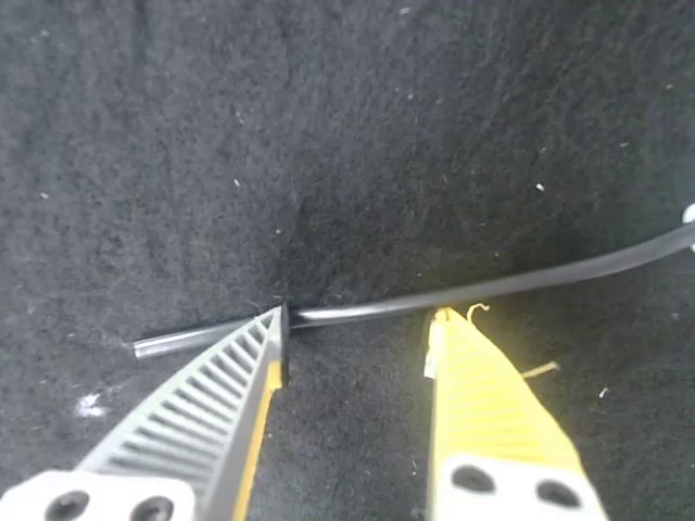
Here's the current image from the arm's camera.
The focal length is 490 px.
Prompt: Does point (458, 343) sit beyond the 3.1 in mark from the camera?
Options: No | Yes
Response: Yes

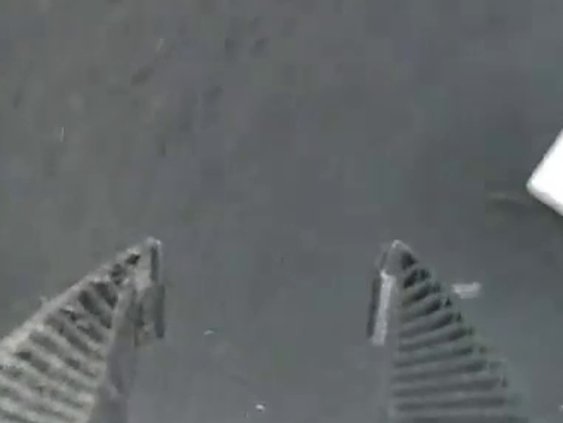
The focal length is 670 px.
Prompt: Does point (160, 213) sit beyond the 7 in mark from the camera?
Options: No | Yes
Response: Yes

